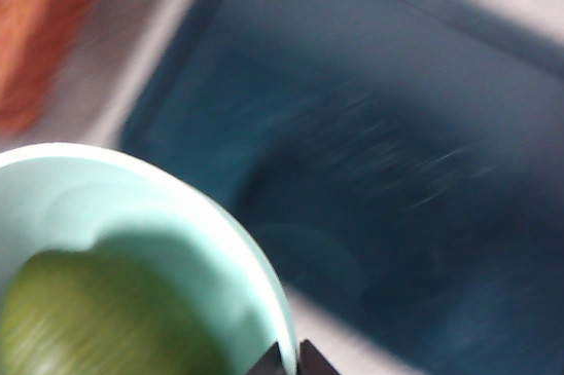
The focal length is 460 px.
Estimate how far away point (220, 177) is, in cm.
24.6
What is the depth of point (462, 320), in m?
0.218
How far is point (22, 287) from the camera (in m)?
0.134
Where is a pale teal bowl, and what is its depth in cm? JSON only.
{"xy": [31, 199], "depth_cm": 13.2}
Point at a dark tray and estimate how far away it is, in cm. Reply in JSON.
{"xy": [409, 151], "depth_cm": 22.5}
